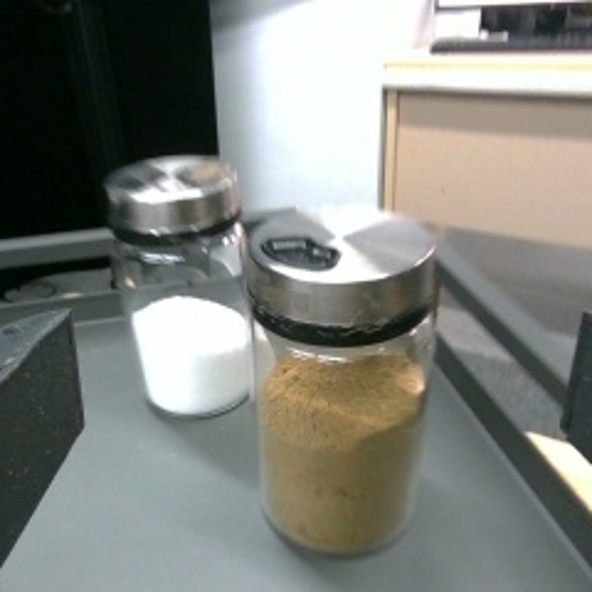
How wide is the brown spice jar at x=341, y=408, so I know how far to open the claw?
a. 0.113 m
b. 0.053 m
b. 0.053 m
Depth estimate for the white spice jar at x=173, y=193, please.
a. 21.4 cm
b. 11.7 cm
a. 21.4 cm
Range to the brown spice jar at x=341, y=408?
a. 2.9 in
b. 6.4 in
b. 6.4 in
